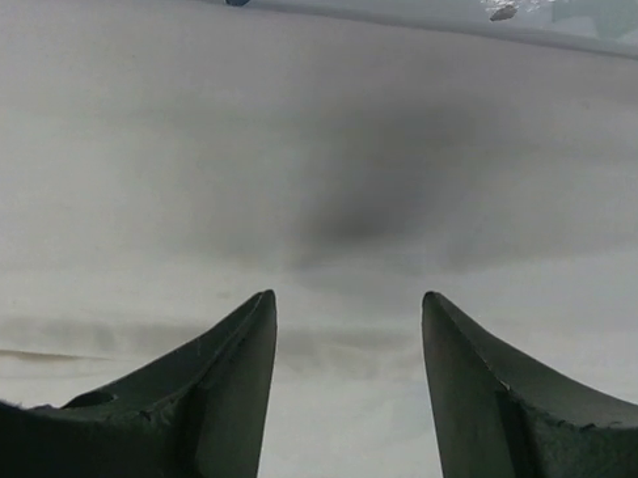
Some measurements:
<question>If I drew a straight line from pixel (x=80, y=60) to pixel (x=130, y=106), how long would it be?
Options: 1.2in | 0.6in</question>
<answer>0.6in</answer>
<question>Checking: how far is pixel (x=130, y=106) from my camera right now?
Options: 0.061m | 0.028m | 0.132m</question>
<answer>0.132m</answer>
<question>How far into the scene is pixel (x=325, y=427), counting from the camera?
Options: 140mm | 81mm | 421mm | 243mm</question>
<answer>243mm</answer>
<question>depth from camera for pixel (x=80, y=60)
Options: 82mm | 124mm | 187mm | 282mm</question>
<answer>124mm</answer>
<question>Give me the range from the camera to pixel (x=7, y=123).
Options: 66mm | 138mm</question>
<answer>138mm</answer>
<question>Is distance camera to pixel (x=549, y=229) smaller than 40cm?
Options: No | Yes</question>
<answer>Yes</answer>
